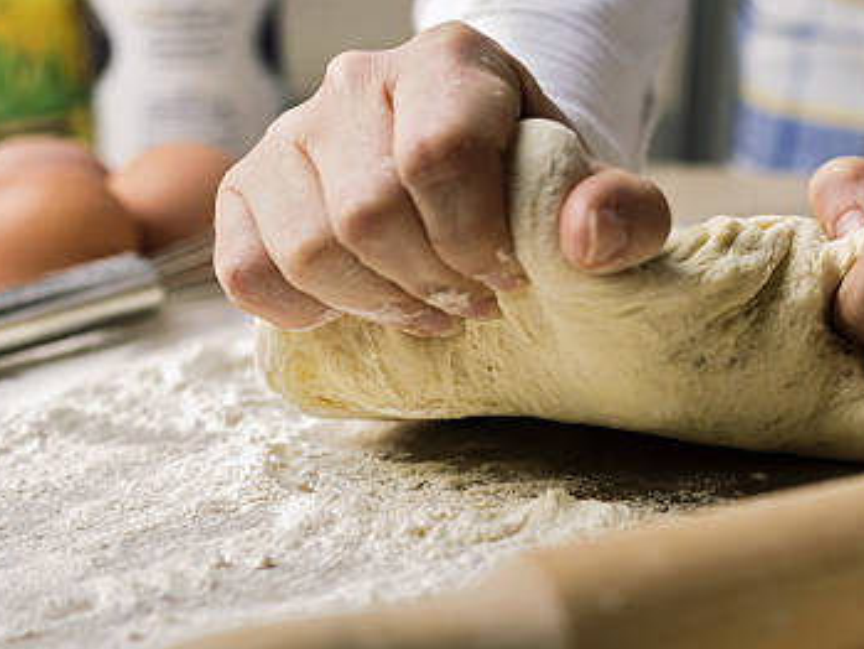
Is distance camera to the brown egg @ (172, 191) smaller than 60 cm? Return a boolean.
false

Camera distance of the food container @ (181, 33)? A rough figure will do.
roughly 103 cm

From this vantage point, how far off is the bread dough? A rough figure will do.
roughly 64 cm

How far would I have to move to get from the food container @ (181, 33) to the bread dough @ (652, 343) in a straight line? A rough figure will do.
roughly 47 cm

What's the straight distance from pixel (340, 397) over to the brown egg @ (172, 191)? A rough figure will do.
roughly 26 cm

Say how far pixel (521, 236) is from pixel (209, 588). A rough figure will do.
roughly 12 cm

